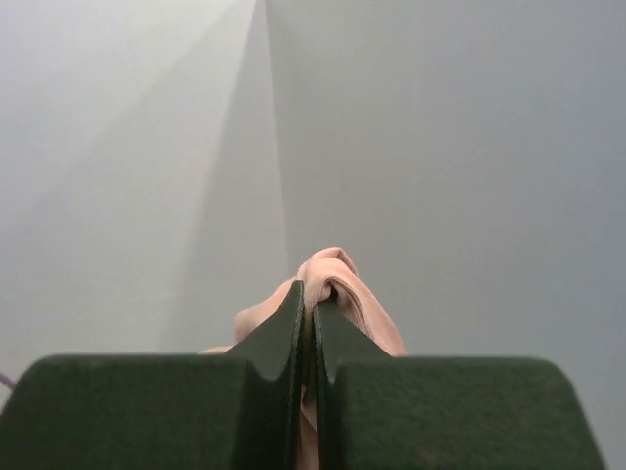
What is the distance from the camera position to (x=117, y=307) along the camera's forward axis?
771 millimetres

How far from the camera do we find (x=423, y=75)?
1.977 feet

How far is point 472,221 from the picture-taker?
1.976 ft

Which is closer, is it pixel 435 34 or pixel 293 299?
pixel 293 299

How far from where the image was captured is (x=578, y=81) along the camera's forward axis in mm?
452

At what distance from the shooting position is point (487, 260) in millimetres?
600

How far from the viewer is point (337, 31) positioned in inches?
27.91

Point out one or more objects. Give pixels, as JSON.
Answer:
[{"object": "pink cloth", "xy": [337, 279]}]

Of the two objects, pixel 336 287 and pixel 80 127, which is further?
pixel 80 127

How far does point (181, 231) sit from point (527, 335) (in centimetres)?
67.6

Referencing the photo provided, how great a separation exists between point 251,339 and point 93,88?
736mm

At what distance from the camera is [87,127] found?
2.189 ft

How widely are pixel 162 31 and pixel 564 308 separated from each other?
32.09 inches

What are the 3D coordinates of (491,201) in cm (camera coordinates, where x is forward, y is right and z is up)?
(57.1, 26.6, 5.7)

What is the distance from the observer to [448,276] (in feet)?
2.172

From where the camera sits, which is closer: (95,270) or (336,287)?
(336,287)

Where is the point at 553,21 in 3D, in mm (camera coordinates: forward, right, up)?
(456, 288, 262)

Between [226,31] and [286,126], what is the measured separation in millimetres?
229
